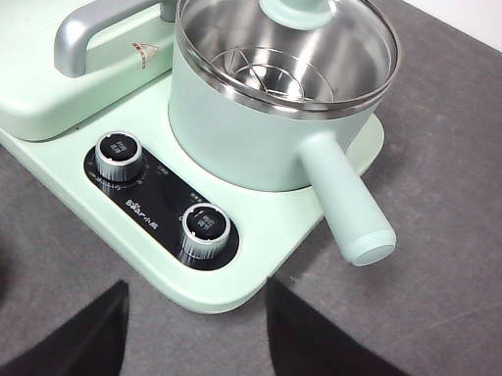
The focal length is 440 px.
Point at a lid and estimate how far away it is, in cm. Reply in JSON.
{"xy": [302, 16], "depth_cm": 27.9}
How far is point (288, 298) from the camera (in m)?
0.11
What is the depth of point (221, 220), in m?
0.29
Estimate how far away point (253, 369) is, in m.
0.31
